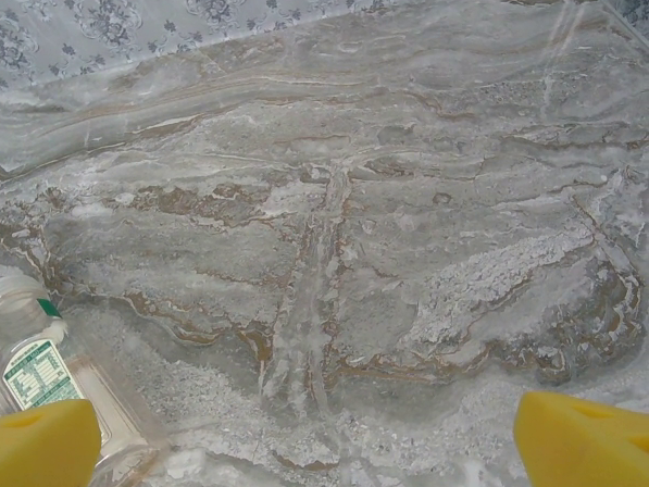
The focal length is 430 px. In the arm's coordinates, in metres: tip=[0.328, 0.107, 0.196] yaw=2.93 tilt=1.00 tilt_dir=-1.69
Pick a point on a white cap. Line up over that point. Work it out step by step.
White cap: at (0, 287)
Where the gripper would land: (350, 476)
Offset right in the image: about -0.223 m
Offset up in the image: about 0.114 m
Image right, in the arm's axes = (cos(yaw), sin(yaw)) = (cos(2.93), sin(2.93)) = (-0.978, 0.210)
Image up, in the arm's axes = (-sin(yaw), cos(yaw)) = (-0.210, -0.978)
Move = offset right * image right + offset up * image up = -0.223 * (-0.978, 0.210) + 0.114 * (-0.210, -0.978) = (0.194, -0.158) m
New position = tip + move = (0.328, 0.107) + (0.194, -0.158) = (0.522, -0.051) m
Length of the move = sqrt(0.194^2 + (-0.158)^2) = 0.250 m
Lined up before moving (within 0.02 m)? 0.250 >= 0.02, so no
